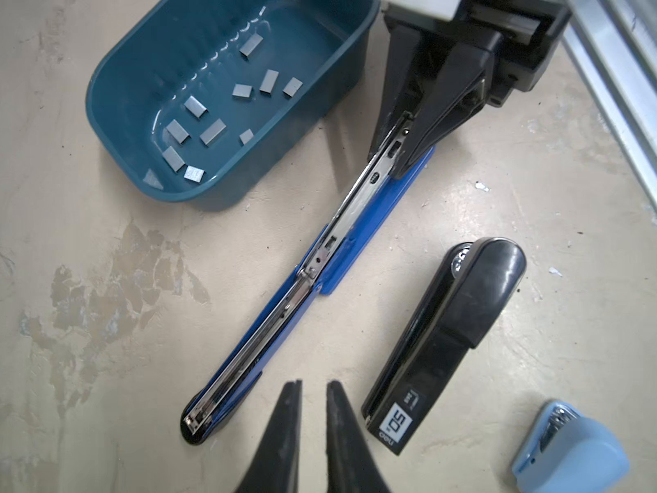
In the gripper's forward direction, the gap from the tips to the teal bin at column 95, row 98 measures 20.2 centimetres.
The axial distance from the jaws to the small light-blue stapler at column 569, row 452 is 2.9 centimetres.
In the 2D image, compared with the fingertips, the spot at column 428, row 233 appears higher.
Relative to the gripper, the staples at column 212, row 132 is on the left.
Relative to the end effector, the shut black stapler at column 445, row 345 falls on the right.
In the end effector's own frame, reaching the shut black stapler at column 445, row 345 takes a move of 8.3 centimetres to the right, 4.3 centimetres down and 6.1 centimetres forward.
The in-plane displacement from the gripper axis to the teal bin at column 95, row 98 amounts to 18.2 centimetres to the left and 8.1 centimetres up.
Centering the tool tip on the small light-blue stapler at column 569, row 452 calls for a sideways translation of 15.2 centimetres to the right.
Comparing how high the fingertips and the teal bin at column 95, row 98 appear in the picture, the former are lower.
